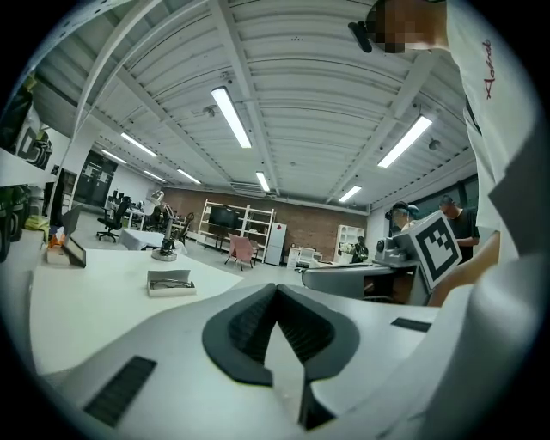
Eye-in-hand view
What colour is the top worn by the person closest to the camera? The closest person's top is white.
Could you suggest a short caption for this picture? Gripper's-eye view of a busy workspace
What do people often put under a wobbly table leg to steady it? A folded piece of paper or cardboard
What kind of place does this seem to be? It looks like a large indoor workshop or lab with tables, shelves and office chairs.
Is the spot at (x=307, y=258) less than 2 m out from the lens? no
